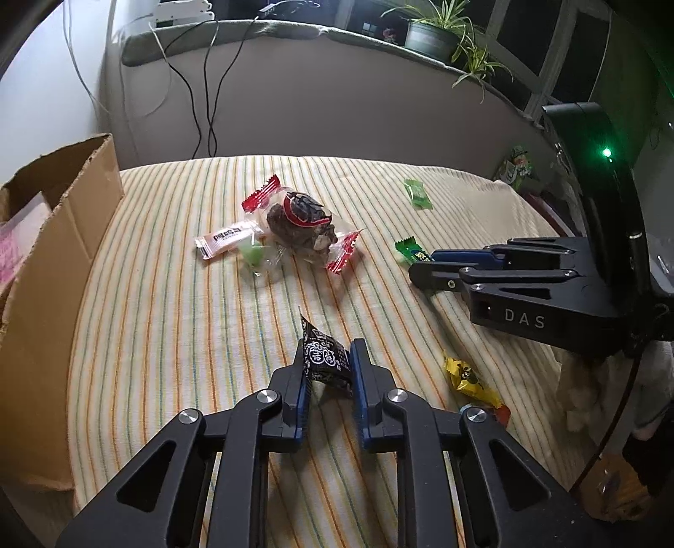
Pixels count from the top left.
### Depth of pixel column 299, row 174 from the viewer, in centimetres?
about 24.1 cm

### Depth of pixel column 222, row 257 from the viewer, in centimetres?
about 15.7 cm

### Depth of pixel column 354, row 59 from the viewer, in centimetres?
about 40.2 cm

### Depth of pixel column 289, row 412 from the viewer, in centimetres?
about 7.4 cm

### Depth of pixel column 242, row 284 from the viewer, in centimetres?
about 14.8 cm

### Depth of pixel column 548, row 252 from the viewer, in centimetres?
about 12.3 cm

